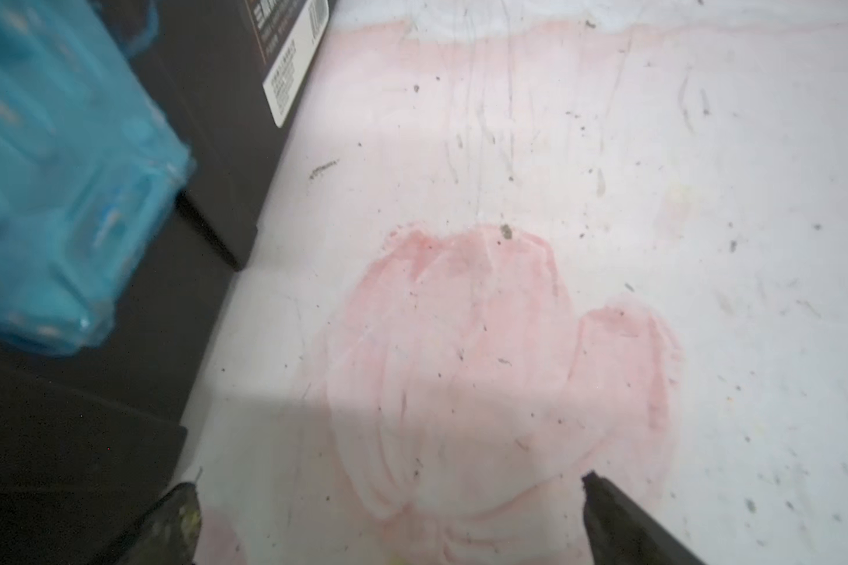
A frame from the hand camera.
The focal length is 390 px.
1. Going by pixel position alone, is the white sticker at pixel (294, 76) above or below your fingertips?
above
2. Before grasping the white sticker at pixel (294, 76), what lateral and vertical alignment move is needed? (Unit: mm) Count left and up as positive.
(43, 86)
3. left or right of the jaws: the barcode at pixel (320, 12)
left
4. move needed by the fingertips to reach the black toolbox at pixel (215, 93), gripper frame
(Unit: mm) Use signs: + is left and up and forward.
(51, 82, 62)
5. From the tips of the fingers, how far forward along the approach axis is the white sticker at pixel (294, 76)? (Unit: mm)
127
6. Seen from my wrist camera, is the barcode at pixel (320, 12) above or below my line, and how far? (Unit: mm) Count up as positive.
111
